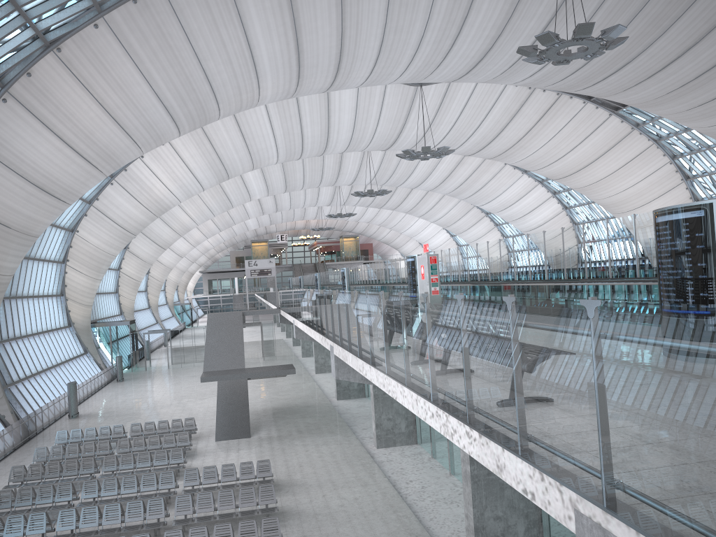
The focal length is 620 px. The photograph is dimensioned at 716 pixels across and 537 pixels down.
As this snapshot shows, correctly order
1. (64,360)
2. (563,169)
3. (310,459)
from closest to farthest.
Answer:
(310,459) → (64,360) → (563,169)

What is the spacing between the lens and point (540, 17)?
28.4 metres

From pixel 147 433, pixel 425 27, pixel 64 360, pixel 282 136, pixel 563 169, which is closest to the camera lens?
pixel 147 433

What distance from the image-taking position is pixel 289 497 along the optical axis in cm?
1806

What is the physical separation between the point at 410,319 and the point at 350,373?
6.43 metres

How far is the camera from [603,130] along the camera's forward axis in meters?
47.1

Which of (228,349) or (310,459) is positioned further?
(228,349)

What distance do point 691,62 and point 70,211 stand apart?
36.0 metres

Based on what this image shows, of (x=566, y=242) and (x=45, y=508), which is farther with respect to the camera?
(x=45, y=508)

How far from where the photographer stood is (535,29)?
95.7 ft

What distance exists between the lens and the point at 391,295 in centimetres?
733

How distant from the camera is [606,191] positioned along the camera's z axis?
52851mm

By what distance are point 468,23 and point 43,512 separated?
25.0m

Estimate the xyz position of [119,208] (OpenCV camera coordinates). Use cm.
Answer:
(-1646, -413, 4286)

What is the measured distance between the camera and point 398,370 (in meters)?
7.25

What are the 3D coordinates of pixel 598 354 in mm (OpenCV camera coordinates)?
(1197, 430, 3090)

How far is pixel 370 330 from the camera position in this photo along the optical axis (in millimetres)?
8752

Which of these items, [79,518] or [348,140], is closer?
[79,518]

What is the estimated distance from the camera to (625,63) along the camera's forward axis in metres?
31.9

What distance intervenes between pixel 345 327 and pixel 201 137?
33.8m

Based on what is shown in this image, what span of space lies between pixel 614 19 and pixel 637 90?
24.3 ft

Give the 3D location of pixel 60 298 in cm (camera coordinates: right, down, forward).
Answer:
(-2037, 203, 4245)

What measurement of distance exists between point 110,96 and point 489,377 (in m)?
24.4
